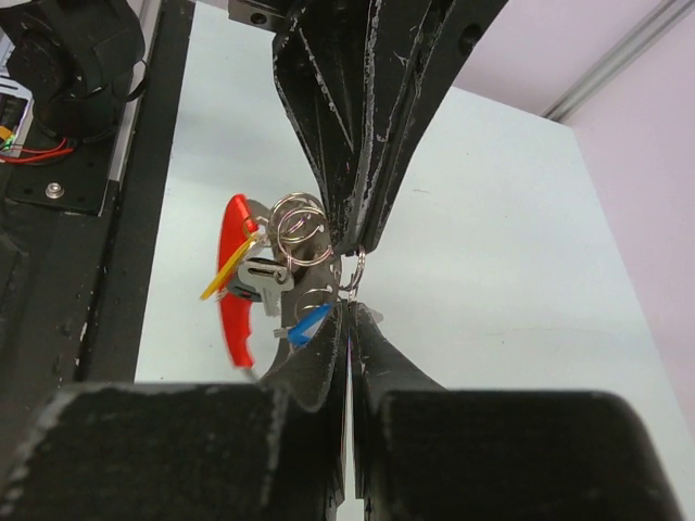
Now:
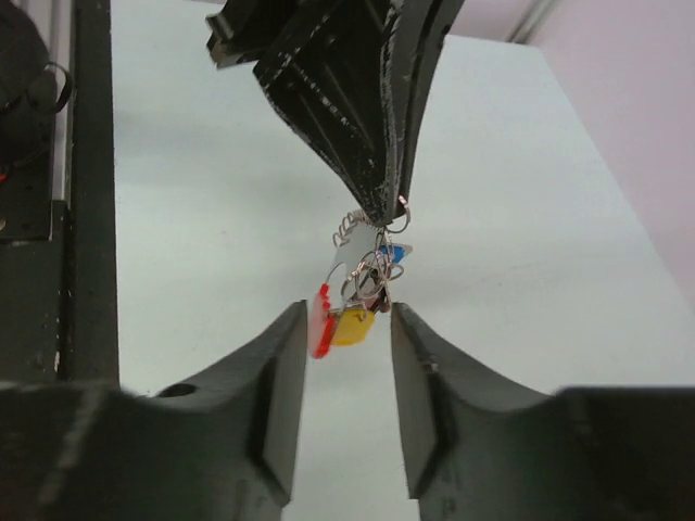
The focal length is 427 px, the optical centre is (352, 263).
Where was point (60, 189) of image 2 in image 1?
[117, 171]
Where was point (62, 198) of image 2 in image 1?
[117, 179]
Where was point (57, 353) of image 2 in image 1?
[85, 324]
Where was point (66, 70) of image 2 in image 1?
[146, 64]
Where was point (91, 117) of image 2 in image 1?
[157, 110]
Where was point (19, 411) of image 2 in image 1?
on the gripper
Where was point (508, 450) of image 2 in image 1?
on the gripper
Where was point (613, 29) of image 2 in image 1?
[643, 127]
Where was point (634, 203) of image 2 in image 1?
[639, 290]
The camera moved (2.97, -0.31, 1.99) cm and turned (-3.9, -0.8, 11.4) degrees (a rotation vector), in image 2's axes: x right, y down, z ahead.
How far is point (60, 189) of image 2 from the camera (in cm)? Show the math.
Same point in image 1: (117, 171)
Lens distortion: small
Corrected for the turn = (117, 171) rotated by (3.9, 0.8, -11.4) degrees = (105, 189)
Disparity in x = 105 − 60 = 45 px
Pixels from centre = 105 − 352 = -247 px
Depth = (focal length × move right − pixels from centre × move ahead) / disparity = (427 × 2.97 − (-247) × 1.99) / 45 = (1268.19 − (-491.53)) / 45 = 1759.72 / 45 = 39.1 cm
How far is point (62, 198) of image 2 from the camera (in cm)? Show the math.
Same point in image 1: (117, 179)
Lens distortion: small
Corrected for the turn = (117, 179) rotated by (3.9, 0.8, -11.4) degrees = (107, 197)
Disparity in x = 107 − 62 = 45 px
Pixels from centre = 107 − 352 = -245 px
Depth = (focal length × move right − pixels from centre × move ahead) / disparity = (427 × 2.97 − (-245) × 1.99) / 45 = (1268.19 − (-487.55)) / 45 = 1755.74 / 45 = 39.0 cm
